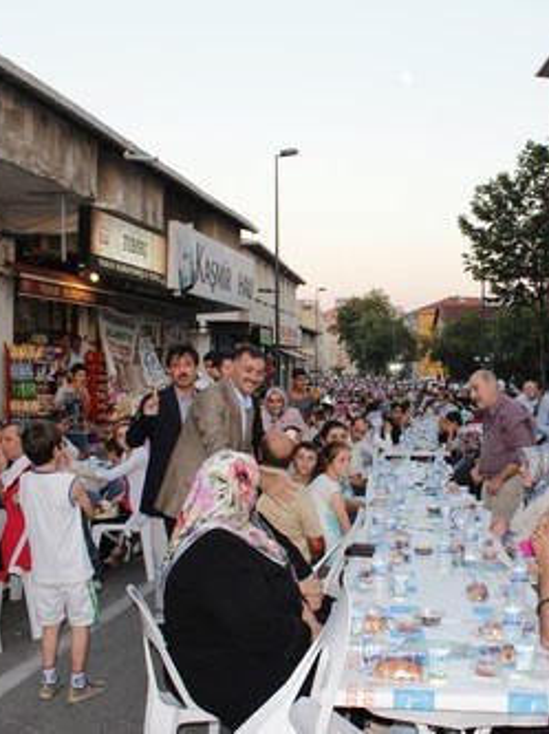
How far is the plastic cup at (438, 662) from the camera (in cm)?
349.6
